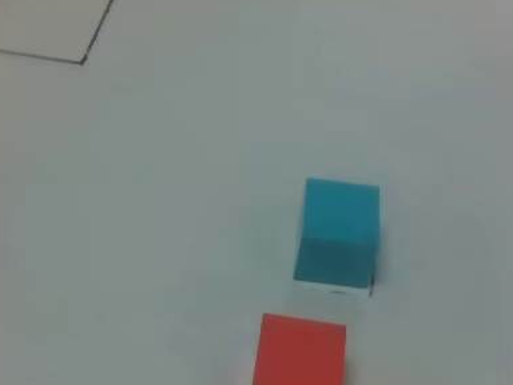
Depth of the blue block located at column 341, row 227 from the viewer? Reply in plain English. From where the picture was taken, the blue block located at column 341, row 227 is about 40.3 centimetres away.
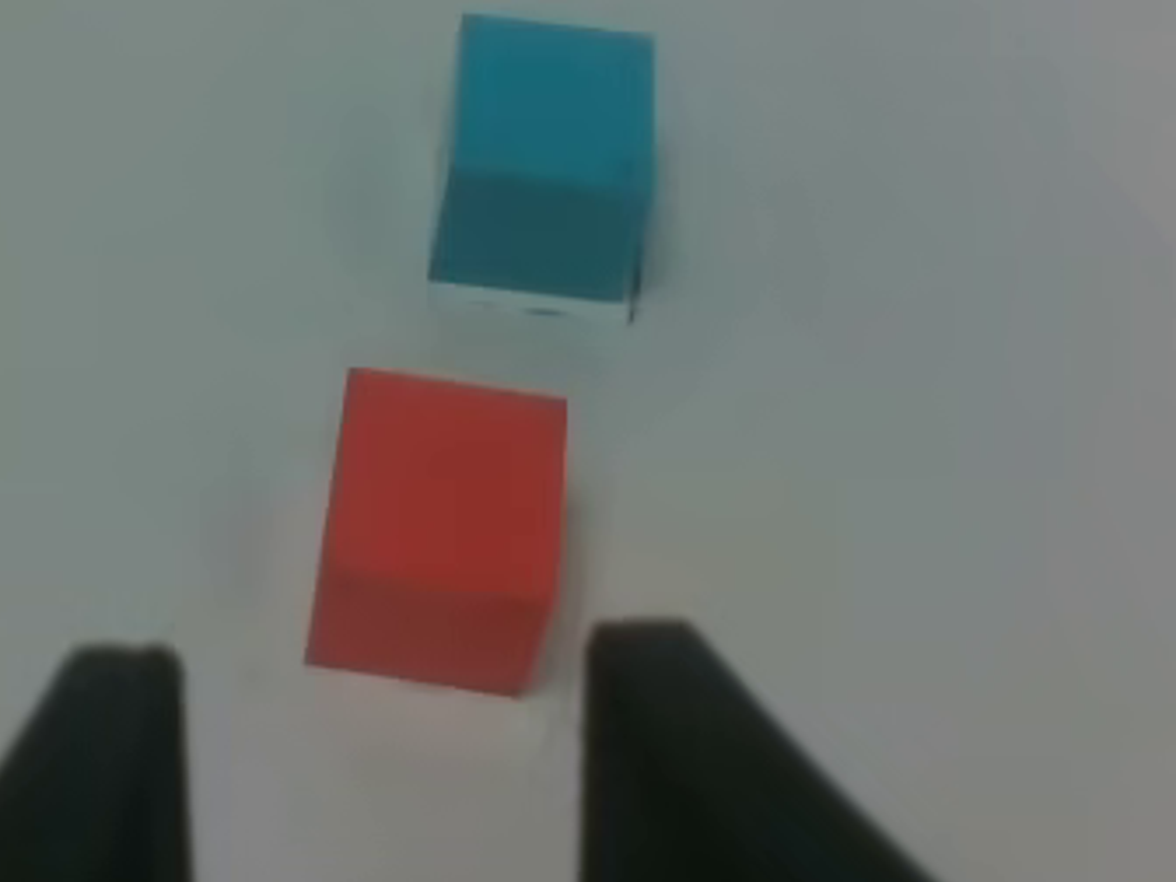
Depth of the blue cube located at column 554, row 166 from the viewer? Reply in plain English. From where the picture was taken, the blue cube located at column 554, row 166 is about 39.9 centimetres away.
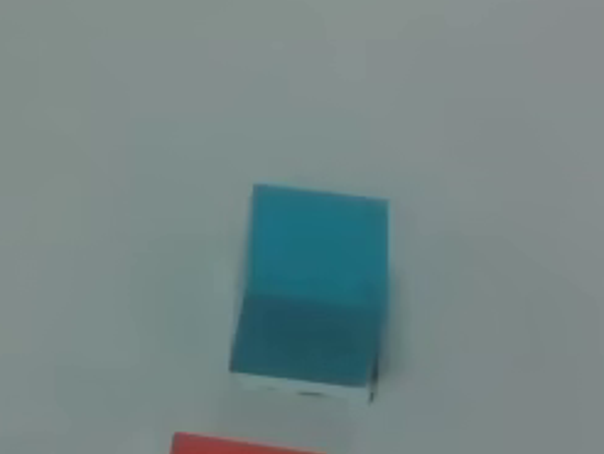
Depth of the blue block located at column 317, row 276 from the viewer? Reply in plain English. From where the picture was taken, the blue block located at column 317, row 276 is about 40.4 centimetres away.
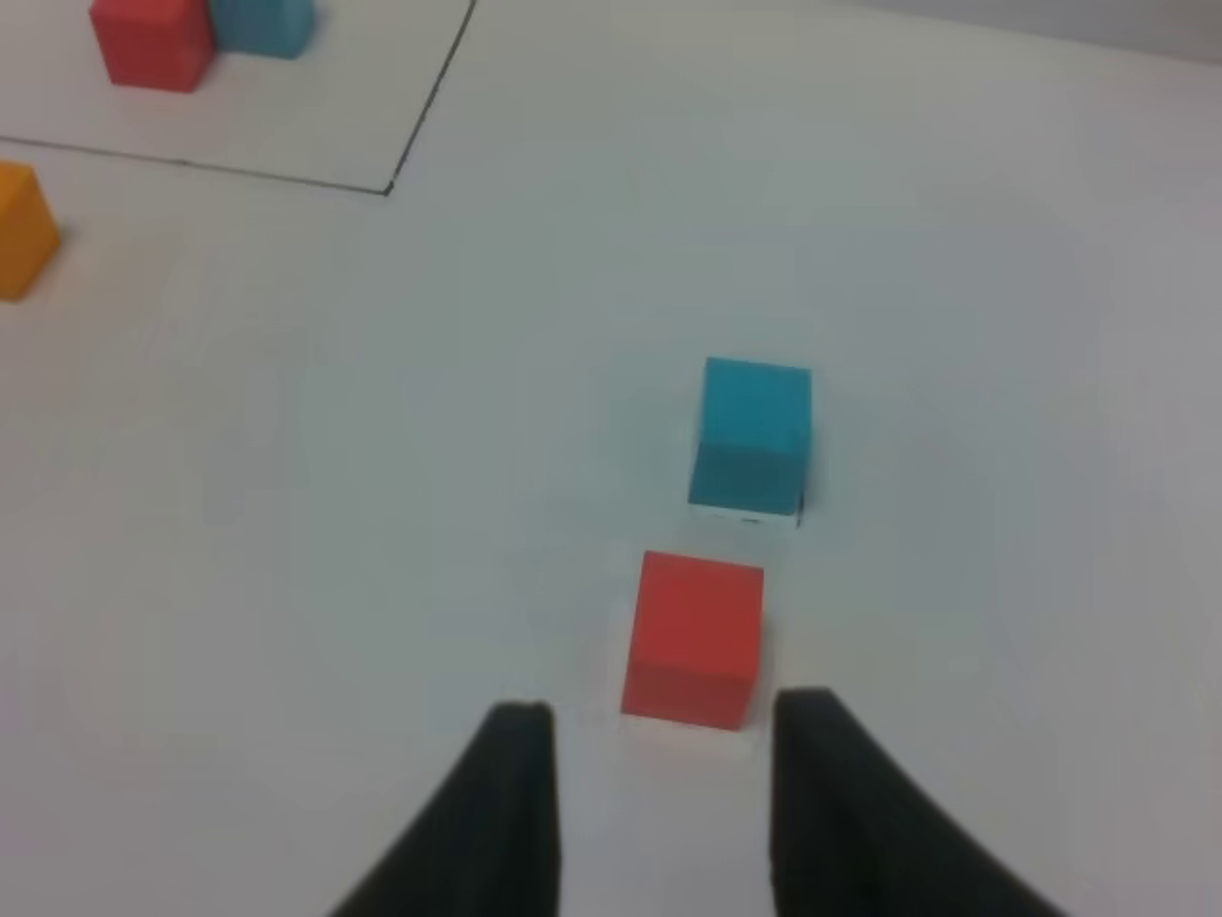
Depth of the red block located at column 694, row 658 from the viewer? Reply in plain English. From where the picture was taken, the red block located at column 694, row 658 is about 34.2 centimetres away.
